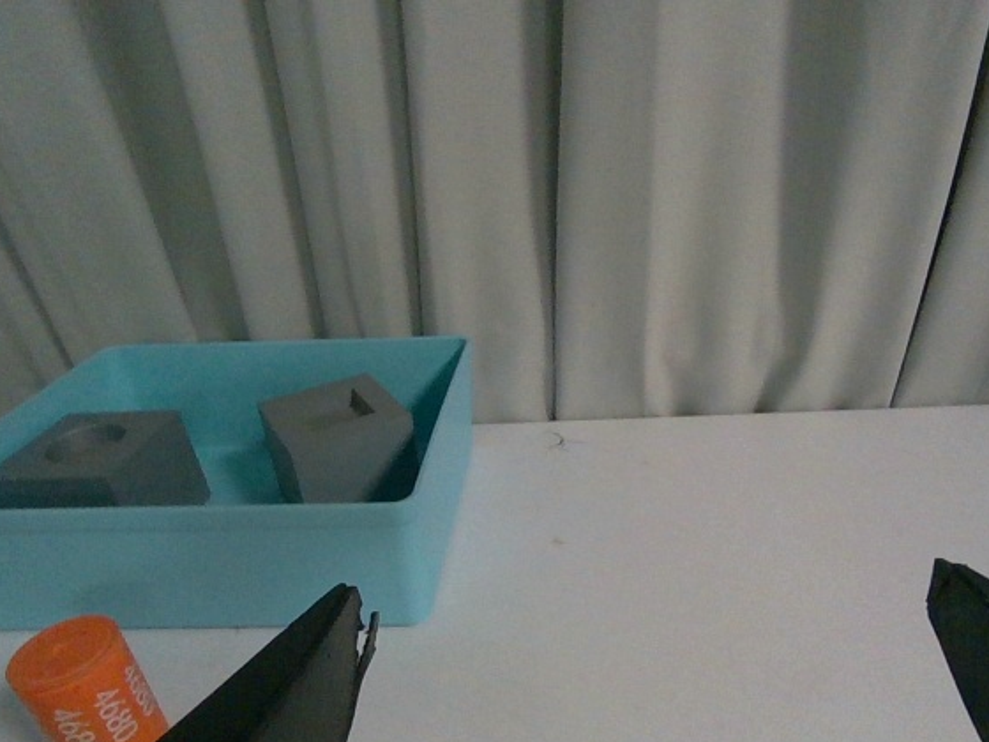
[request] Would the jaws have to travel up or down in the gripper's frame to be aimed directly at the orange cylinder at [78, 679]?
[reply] Down.
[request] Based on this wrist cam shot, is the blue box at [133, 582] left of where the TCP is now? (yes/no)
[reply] Yes.
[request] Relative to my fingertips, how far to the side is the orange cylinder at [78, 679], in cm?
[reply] Left 22.9 cm.
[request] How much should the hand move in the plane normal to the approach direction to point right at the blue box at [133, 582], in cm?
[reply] Left 26.8 cm / down 22.1 cm.
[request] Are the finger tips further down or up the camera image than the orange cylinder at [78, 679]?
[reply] Up.
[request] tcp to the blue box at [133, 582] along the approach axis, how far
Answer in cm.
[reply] ~24.4 cm.
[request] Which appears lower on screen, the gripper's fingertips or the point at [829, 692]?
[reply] The point at [829, 692].
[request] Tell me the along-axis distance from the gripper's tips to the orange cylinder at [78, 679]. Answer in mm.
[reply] ~143 mm.
